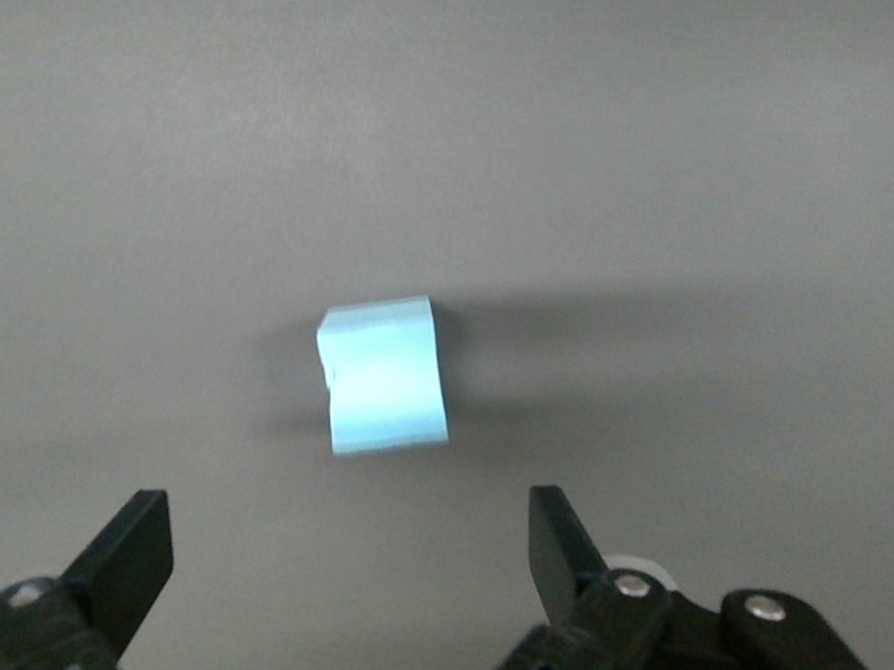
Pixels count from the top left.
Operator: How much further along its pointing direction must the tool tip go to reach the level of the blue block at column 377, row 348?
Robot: 13.2 centimetres
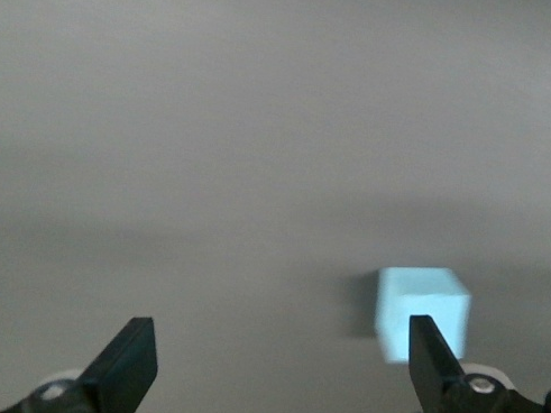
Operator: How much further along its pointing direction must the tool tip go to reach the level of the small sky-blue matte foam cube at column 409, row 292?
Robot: 18.9 centimetres
